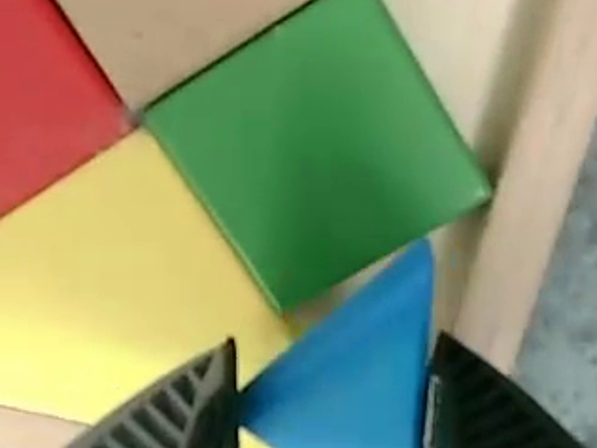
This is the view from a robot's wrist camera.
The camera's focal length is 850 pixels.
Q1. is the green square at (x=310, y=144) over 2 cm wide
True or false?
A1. True

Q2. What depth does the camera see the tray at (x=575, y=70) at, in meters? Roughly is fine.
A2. About 0.11 m.

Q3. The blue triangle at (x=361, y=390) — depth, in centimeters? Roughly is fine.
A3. Approximately 11 cm.

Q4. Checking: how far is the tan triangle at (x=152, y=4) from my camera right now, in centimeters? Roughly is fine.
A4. Its depth is about 11 cm.

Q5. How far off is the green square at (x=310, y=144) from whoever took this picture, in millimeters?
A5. Maybe 117 mm.

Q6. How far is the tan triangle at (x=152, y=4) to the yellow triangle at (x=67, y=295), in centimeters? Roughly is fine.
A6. Close to 5 cm.

